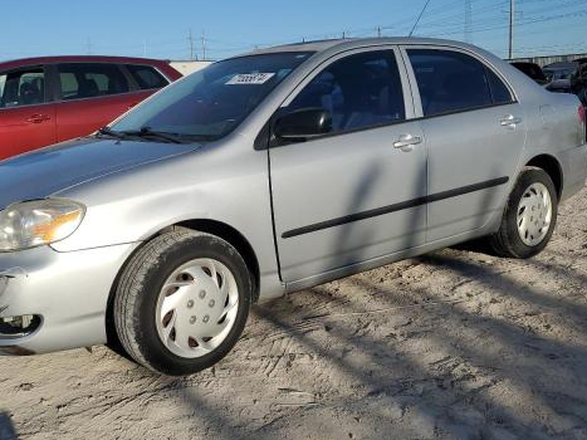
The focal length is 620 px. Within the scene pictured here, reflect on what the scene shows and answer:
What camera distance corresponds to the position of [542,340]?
3.15 m

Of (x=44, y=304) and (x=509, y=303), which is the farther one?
(x=509, y=303)

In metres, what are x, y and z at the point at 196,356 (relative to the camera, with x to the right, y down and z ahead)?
(-0.45, 0.64, 2.89)

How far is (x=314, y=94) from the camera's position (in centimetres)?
341

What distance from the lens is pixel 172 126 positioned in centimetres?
348

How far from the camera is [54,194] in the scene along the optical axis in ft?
8.78

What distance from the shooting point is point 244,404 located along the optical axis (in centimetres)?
265

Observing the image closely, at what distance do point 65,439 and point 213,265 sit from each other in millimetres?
970

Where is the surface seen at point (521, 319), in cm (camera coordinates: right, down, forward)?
(122, 54, 341)

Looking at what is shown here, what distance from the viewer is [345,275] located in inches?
138

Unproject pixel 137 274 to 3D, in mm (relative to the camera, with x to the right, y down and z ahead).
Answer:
(-680, 238, 2675)

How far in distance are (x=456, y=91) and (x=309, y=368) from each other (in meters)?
2.11

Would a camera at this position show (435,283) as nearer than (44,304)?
No

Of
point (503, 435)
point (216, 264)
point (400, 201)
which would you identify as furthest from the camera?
point (400, 201)

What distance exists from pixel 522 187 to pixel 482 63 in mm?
884

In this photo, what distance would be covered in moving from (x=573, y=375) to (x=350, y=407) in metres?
1.02

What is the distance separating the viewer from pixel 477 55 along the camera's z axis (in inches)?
168

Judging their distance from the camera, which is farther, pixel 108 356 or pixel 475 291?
pixel 475 291

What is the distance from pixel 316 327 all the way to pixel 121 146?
1.44m

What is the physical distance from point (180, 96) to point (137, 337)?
1.74 metres

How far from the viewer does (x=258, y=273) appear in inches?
123

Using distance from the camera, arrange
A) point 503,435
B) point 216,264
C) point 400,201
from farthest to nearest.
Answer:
point 400,201, point 216,264, point 503,435

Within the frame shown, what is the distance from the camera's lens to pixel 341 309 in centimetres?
364
